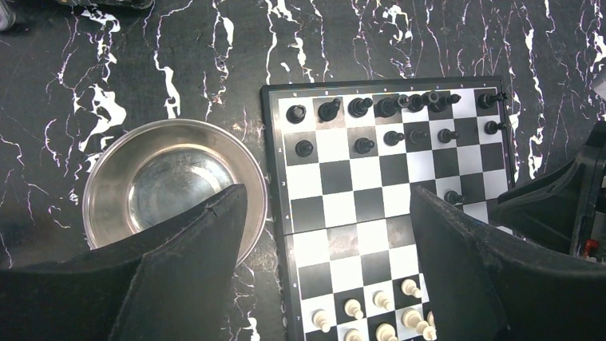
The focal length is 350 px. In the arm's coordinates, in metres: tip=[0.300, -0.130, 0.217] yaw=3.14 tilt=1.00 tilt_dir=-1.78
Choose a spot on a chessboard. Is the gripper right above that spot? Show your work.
Chessboard: at (367, 139)
Going straight down, the gripper lands at: (267, 187)
Error right in the picture ≈ 0.095 m
Error up in the picture ≈ 0.049 m
Picture right, in the arm's axes = (cos(yaw), sin(yaw)) = (cos(3.14), sin(3.14)) = (-1.000, 0.002)
Picture up, in the arm's axes = (-sin(yaw), cos(yaw)) = (-0.002, -1.000)
Move = error right * picture right + error up * picture up = 0.095 * (-1.000, 0.002) + 0.049 * (-0.002, -1.000) = (-0.095, -0.049) m
Target = tip + move = (0.300, -0.130) + (-0.095, -0.049) = (0.205, -0.179) m
Length of the move = sqrt((-0.095)^2 + (-0.049)^2) = 0.107 m
Lined up (within 0.02 m)? 0.107 >= 0.02, so no
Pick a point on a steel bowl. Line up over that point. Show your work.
Steel bowl: at (177, 159)
Going straight down, the gripper lands at: (267, 187)
Error right in the picture ≈ -0.081 m
Error up in the picture ≈ 0.025 m
Picture right, in the arm's axes = (cos(yaw), sin(yaw)) = (cos(3.14), sin(3.14)) = (-1.000, 0.002)
Picture up, in the arm's axes = (-sin(yaw), cos(yaw)) = (-0.002, -1.000)
Move = error right * picture right + error up * picture up = -0.081 * (-1.000, 0.002) + 0.025 * (-0.002, -1.000) = (0.081, -0.025) m
Target = tip + move = (0.300, -0.130) + (0.081, -0.025) = (0.381, -0.155) m
Length of the move = sqrt(0.081^2 + (-0.025)^2) = 0.085 m
Lined up before moving (within 0.02 m)? 0.085 >= 0.02, so no
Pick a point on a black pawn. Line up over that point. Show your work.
Black pawn: at (327, 111)
Going straight down, the gripper lands at: (267, 187)
Error right in the picture ≈ 0.052 m
Error up in the picture ≈ 0.073 m
Picture right, in the arm's axes = (cos(yaw), sin(yaw)) = (cos(3.14), sin(3.14)) = (-1.000, 0.002)
Picture up, in the arm's axes = (-sin(yaw), cos(yaw)) = (-0.002, -1.000)
Move = error right * picture right + error up * picture up = 0.052 * (-1.000, 0.002) + 0.073 * (-0.002, -1.000) = (-0.052, -0.073) m
Target = tip + move = (0.300, -0.130) + (-0.052, -0.073) = (0.248, -0.203) m
Length of the move = sqrt((-0.052)^2 + (-0.073)^2) = 0.090 m
Lined up before moving (within 0.02 m)? 0.090 >= 0.02, so no
